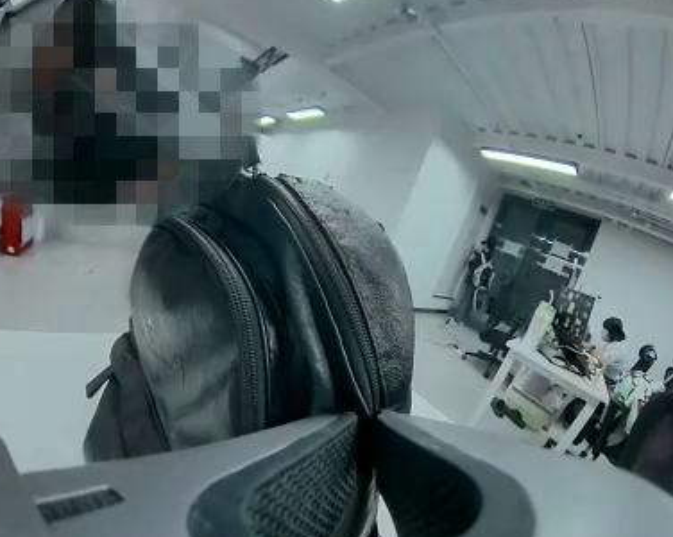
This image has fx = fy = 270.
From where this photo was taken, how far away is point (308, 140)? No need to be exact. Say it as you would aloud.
five hundred eighteen centimetres
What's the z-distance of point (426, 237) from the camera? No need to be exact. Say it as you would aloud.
three hundred sixty-six centimetres
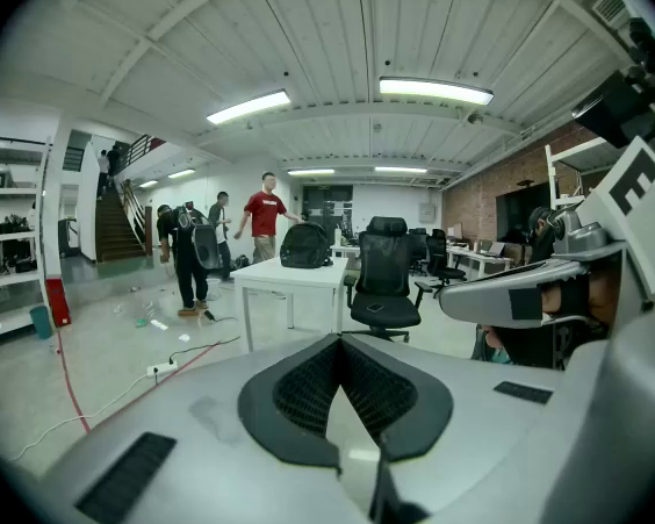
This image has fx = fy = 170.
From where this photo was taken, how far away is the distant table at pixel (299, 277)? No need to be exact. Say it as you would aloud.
ninety centimetres
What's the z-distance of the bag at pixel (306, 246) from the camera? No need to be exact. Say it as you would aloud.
one hundred twelve centimetres
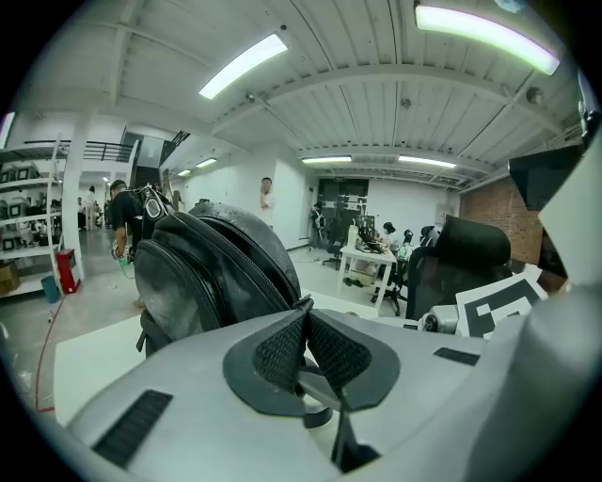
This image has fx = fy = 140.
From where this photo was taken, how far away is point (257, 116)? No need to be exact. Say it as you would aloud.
two hundred nine centimetres
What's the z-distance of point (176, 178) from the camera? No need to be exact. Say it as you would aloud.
four hundred thirty centimetres
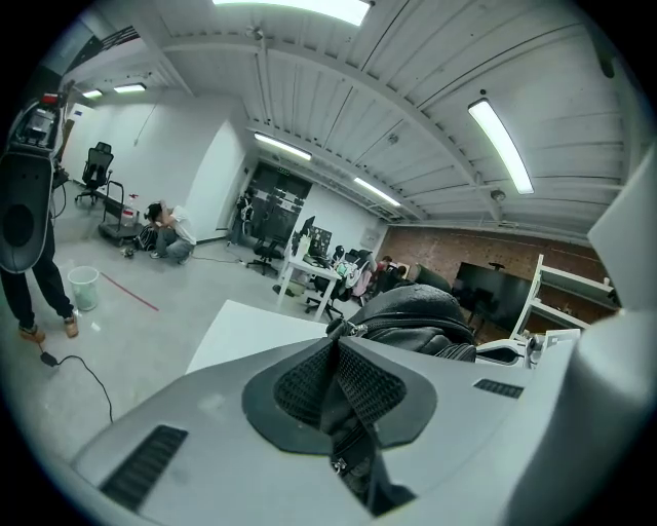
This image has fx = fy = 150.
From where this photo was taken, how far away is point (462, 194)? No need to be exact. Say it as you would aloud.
two hundred twenty-two centimetres
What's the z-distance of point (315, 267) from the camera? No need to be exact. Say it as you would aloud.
one hundred sixty-nine centimetres
